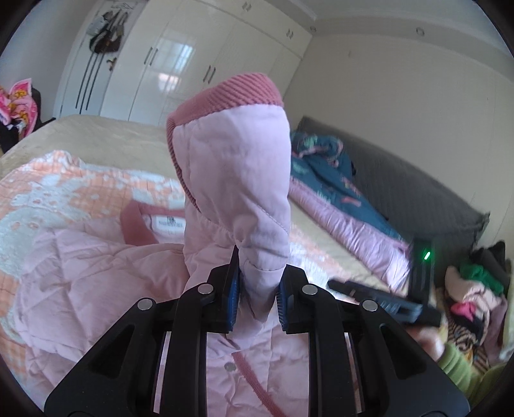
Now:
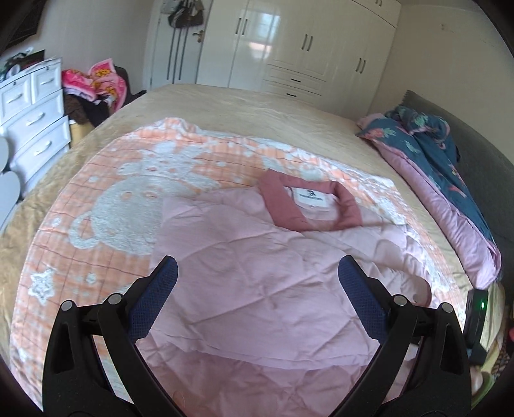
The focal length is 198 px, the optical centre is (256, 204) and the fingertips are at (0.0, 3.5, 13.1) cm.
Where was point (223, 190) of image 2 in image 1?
[90, 221]
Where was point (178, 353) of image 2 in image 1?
[49, 362]
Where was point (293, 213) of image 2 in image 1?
[146, 239]
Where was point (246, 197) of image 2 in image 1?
[106, 226]
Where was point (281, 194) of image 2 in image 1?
[137, 222]
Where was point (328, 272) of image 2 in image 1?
[162, 284]
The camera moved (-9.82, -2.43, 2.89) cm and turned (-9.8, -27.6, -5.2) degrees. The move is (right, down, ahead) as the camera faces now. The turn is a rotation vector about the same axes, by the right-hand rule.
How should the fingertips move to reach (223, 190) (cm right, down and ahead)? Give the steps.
Same point in image 1: (90, 221)
Lens distortion: too large to triangulate
Estimated depth ~ 37.4 cm
Right of the camera = (x - centre x) * depth / focal length = (223 - 256) * 37.4 / 198 = -6.2 cm
Down from the camera = (y - centre y) * depth / focal length = (190 - 204) * 37.4 / 198 = -2.6 cm
Offset = (right, down, depth) - fingertips = (-6.2, -2.6, 37.4) - (0.0, 3.5, 13.1) = (-6.2, -6.1, 24.3) cm
If I closed now, would that point be between the fingertips? no
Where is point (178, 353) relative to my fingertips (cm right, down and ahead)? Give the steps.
Same point in image 1: (49, 362)
Lens distortion: too large to triangulate
Estimated depth ~ 15.3 cm
Right of the camera ~ -8.3 cm
Down from the camera ~ 15.9 cm
Offset = (right, down, depth) - fingertips = (-8.3, 15.9, 15.3) - (0.0, 3.5, 13.1) = (-8.3, 12.4, 2.2) cm
If I closed now, would that point be between the fingertips? no
